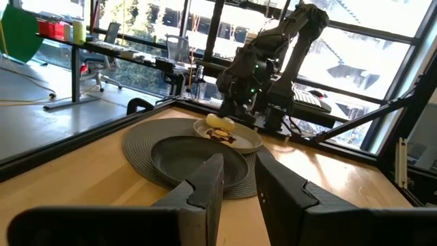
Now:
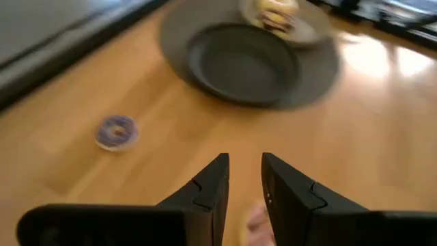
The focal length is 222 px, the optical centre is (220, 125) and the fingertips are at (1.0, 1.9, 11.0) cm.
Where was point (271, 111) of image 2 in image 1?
[228, 200]
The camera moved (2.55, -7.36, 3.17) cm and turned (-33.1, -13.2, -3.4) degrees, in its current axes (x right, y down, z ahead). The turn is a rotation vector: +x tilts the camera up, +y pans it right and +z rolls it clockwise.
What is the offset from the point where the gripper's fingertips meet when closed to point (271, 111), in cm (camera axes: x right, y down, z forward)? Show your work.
In image 1: (228, 200)
Lens distortion: small
With the camera's turn undone = (228, 200) rotated by (33.1, 13.2, 3.4) degrees = (281, 70)
Disparity in y = 70 - 111 = -41 px
Pixels from centre = 70 - 125 = -55 px
Depth = (focal length · move down - pixels from centre · move ahead) / disparity = (222 · (-7.36) - (-55) · 3.17) / (-41) = (-1633.92 - (-174.35)) / (-41) = -1459.57 / (-41) = 35.6 cm
Right of the camera = (x - centre x) · depth / focal length = (271 - 220) · 35.6 / 222 = 8.2 cm
Down from the camera = (y - centre y) · depth / focal length = (111 - 125) · 35.6 / 222 = -2.2 cm
Offset = (right, down, depth) - fingertips = (8.2, -2.2, 35.6) - (1.0, 1.9, 11.0) = (7.2, -4.1, 24.6) cm
If I closed now, would that point be between the fingertips? no
